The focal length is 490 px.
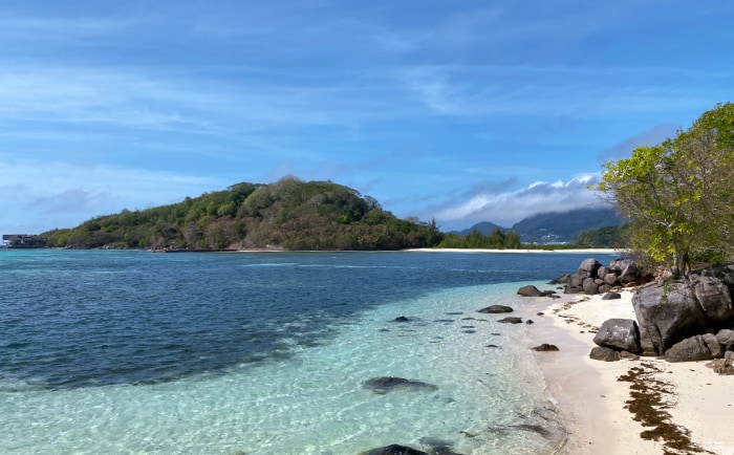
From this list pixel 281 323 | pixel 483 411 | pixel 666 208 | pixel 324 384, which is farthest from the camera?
pixel 281 323

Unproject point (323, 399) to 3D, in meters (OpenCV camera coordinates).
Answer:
(-1.33, 5.28, 14.95)

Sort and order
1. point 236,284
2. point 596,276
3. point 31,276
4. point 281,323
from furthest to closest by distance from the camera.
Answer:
point 31,276
point 236,284
point 596,276
point 281,323

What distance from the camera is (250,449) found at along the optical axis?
1141cm

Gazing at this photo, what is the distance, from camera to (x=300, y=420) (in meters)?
13.2

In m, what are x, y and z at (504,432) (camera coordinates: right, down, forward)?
(3.46, 5.15, 12.27)

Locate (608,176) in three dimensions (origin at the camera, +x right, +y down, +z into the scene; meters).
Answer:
(10.55, -2.22, 21.33)

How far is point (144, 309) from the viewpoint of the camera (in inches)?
1345

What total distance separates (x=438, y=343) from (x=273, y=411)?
35.7ft

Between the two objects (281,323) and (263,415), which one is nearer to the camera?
(263,415)

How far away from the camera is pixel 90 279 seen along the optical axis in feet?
203

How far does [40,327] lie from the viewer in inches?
1068

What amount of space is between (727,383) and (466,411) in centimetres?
774

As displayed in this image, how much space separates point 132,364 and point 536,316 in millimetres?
23176

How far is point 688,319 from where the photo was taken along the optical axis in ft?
59.4

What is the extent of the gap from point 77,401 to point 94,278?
55678 mm

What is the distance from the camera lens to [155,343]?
23.0m

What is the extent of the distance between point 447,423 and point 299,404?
14.6 feet

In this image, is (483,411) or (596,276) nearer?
(483,411)

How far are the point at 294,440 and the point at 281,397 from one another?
11.2 feet

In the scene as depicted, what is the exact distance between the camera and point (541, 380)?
16891 millimetres

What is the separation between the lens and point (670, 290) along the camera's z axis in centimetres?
1862

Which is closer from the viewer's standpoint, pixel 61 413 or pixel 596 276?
pixel 61 413
